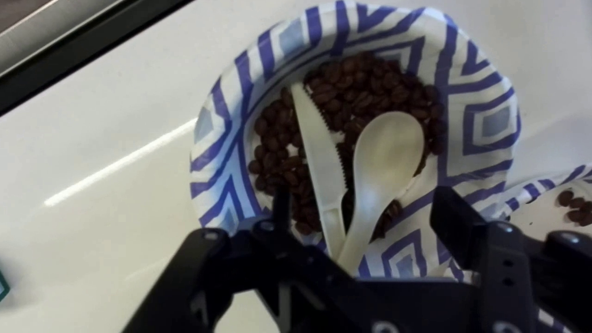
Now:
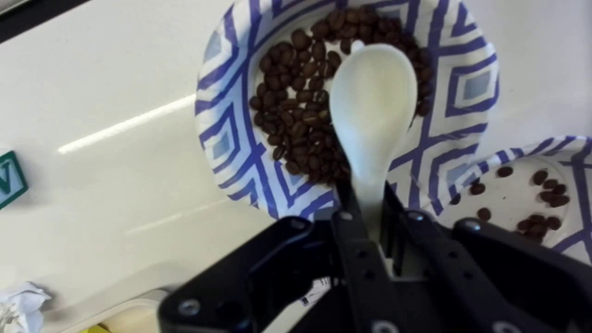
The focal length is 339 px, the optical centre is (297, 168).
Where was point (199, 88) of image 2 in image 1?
[192, 169]
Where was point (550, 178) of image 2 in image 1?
[576, 197]
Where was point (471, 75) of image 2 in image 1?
[489, 112]
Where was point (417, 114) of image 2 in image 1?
[430, 153]
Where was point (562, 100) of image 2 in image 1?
[578, 116]
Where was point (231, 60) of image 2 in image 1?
[225, 134]
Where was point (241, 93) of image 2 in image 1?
[239, 161]
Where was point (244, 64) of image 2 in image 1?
[239, 133]
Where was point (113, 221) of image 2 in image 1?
[112, 310]
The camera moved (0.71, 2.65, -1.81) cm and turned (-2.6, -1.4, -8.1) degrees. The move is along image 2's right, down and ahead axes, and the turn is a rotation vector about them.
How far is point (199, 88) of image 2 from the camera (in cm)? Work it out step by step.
In image 1: (192, 169)
Lens distortion: small
Without the rotation = (192, 169) rotated by (2.6, 1.4, 8.1) degrees = (203, 140)
Parallax in y = 140 - 88 = 52 px
Pixels from centre = 140 - 168 = -28 px
Depth = (focal length × move down - pixels from centre × move ahead) / parallax = (339 × 2.65 - (-28) × (-1.81)) / 52 = (898.35 - 50.68) / 52 = 847.67 / 52 = 16.3 cm
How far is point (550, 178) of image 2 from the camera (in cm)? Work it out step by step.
In image 1: (576, 197)
Lens distortion: small
Without the rotation = (576, 197) rotated by (2.6, 1.4, 8.1) degrees = (583, 222)
Parallax in y = 222 - 178 = 44 px
Pixels from centre = 222 - 168 = 54 px
Depth = (focal length × move down - pixels from centre × move ahead) / parallax = (339 × 2.65 - 54 × (-1.81)) / 44 = (898.35 - (-97.74)) / 44 = 996.09 / 44 = 22.6 cm
